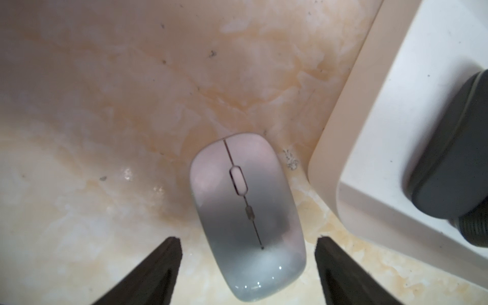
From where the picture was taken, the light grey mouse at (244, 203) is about 8.8 centimetres away.
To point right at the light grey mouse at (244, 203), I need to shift 0.0 centimetres left and 2.5 centimetres up.
